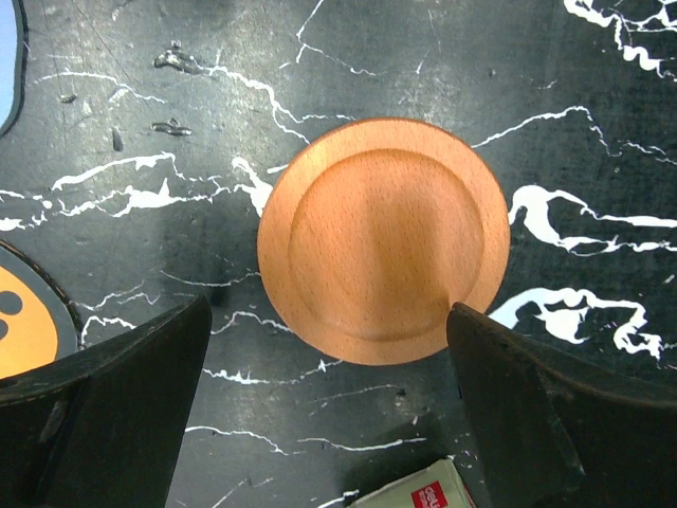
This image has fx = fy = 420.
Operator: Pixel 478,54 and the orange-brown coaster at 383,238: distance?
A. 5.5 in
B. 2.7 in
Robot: B
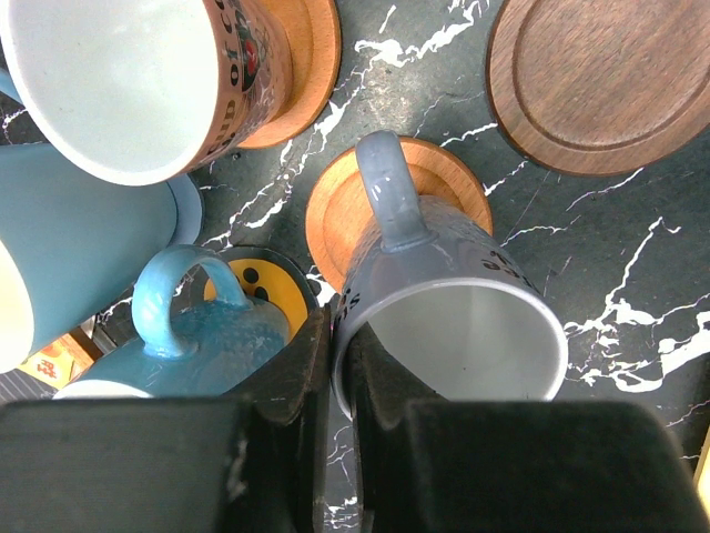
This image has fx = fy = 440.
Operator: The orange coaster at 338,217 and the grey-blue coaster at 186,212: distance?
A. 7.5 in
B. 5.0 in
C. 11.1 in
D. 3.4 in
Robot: D
